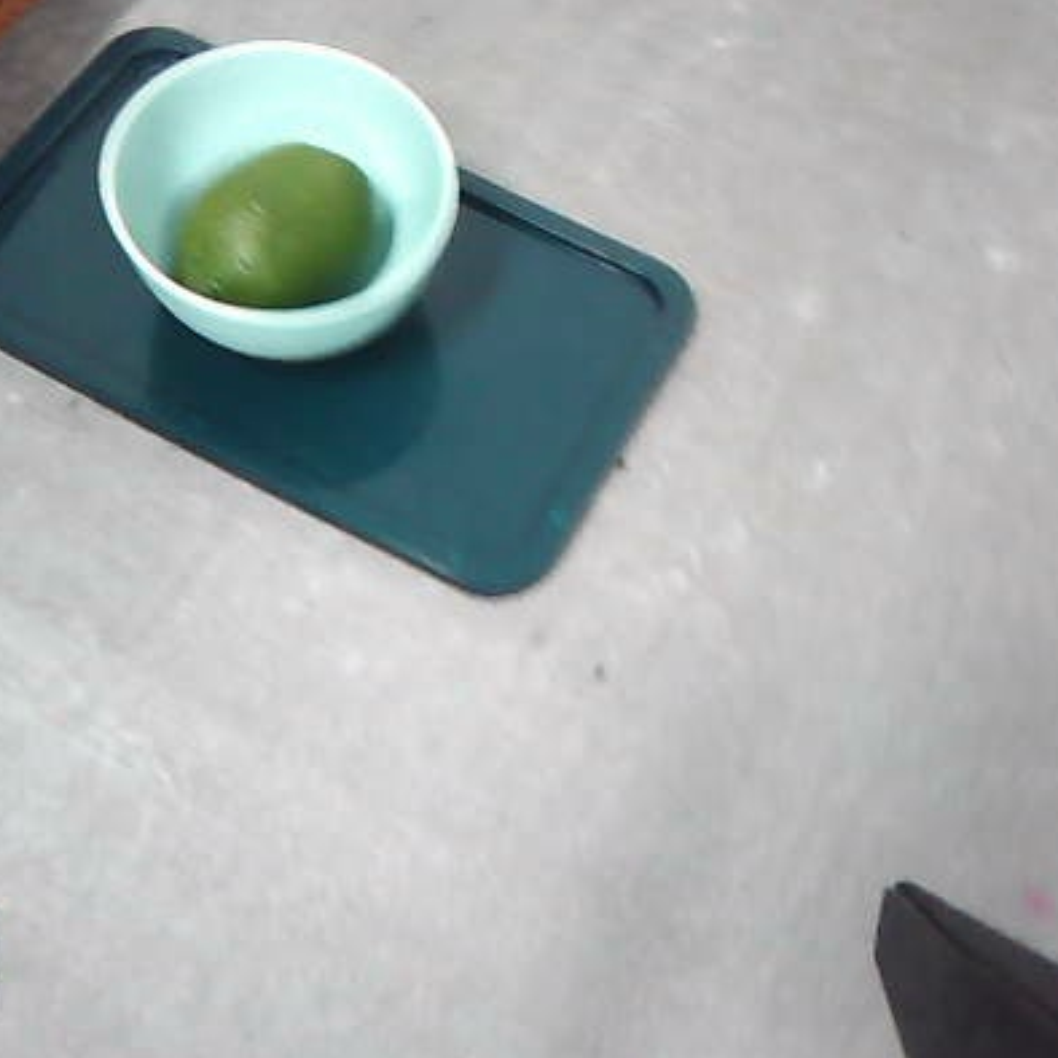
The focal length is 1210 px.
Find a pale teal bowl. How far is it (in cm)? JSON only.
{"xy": [412, 183], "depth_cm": 43.8}
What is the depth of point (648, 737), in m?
0.414
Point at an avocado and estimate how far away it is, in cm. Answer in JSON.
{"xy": [280, 221], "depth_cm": 41.0}
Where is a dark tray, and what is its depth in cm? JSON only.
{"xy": [546, 398], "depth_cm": 45.8}
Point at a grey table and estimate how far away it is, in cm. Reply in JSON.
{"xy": [361, 884], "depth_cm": 38.7}
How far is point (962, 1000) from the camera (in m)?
0.104
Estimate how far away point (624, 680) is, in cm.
42.1
